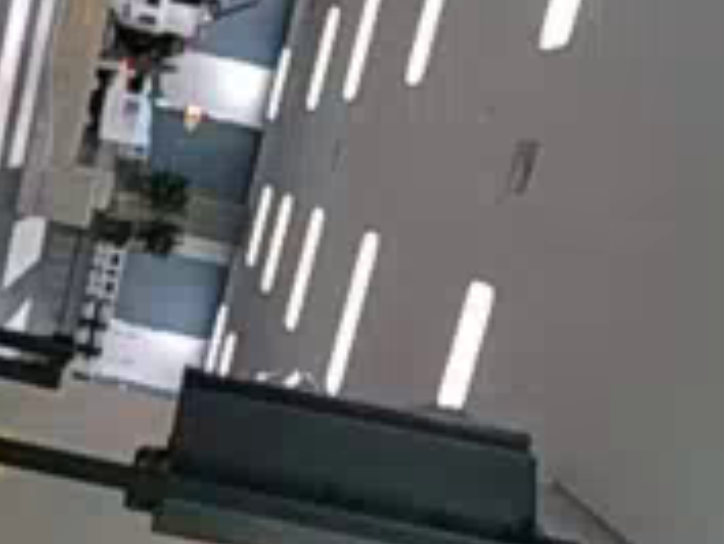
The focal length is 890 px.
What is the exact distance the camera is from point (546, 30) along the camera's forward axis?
14.808ft

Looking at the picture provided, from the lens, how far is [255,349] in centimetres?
926.0

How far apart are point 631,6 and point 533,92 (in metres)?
0.78

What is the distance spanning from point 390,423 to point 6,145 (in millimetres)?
4183

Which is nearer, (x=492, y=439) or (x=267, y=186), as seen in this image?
(x=492, y=439)

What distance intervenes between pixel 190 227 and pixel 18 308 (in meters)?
2.59

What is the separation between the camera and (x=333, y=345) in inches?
277.21

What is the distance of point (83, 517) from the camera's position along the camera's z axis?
7.389ft

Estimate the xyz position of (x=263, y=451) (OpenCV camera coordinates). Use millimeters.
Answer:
(-187, 338, 1655)

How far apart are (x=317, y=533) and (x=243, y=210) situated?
7912 mm

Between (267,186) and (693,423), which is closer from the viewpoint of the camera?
(693,423)

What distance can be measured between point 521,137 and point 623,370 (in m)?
1.62

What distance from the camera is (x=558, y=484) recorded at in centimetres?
342.3

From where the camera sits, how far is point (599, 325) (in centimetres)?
344.5

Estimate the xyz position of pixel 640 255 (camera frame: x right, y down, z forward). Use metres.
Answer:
(0.925, -0.055, 3.316)

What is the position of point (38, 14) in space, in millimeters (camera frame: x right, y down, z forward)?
(-2021, -1634, 5305)

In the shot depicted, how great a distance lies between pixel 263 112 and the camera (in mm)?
9530

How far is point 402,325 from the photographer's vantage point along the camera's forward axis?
18.279ft

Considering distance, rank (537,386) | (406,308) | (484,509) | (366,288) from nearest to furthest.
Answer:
(484,509)
(537,386)
(406,308)
(366,288)

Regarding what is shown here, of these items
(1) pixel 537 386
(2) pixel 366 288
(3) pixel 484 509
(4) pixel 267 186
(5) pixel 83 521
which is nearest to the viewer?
(3) pixel 484 509

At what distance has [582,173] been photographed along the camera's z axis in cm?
386.7

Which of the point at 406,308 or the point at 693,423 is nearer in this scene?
the point at 693,423

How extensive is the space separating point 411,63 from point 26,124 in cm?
286.9
